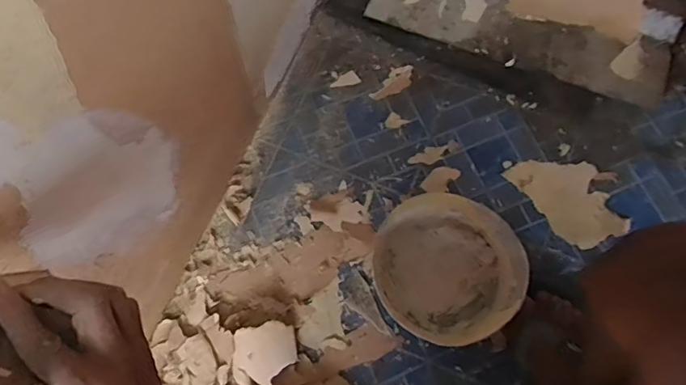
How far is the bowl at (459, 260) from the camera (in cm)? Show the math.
Edges: (372, 269), (529, 269)
Physical size ≈ 20.4 cm
Size in the image = 529 - 372 = 157 px
Focal length ≈ 520 px
Depth = focal length × physical size / size in the image = 520 × 20.4 / 157 = 67.6 cm
